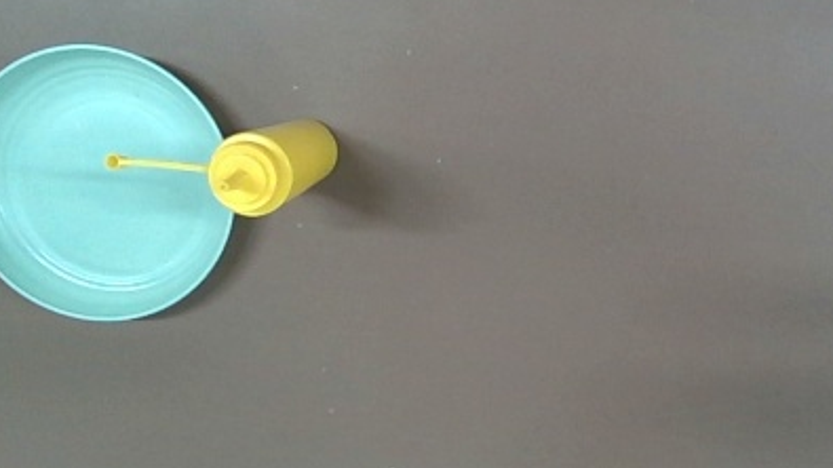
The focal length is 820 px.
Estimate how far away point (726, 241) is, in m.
0.616
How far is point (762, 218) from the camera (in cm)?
61.3
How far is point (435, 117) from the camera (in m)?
0.596
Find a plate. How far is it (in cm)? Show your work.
Pixel: (98, 243)
Edges: (72, 44), (108, 318)
Size in the image = sqrt((108 - 72)^2 + (318 - 44)^2) = 276 px
Real size ≈ 19.8 cm
Distance from the camera = focal length * real size / size in the image = 820 * 19.8 / 276 = 58.8 cm
